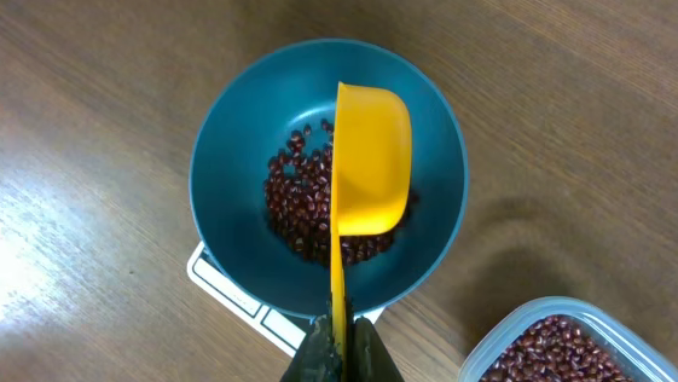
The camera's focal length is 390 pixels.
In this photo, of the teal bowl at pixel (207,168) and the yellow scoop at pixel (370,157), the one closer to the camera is the yellow scoop.
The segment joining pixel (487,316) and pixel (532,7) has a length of 26.4 cm.
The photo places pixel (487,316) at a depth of 30.9 cm.
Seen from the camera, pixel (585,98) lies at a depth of 31.9 cm.
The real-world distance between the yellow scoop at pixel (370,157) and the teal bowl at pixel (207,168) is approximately 16.0 cm.
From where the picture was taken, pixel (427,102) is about 24.3 cm away.
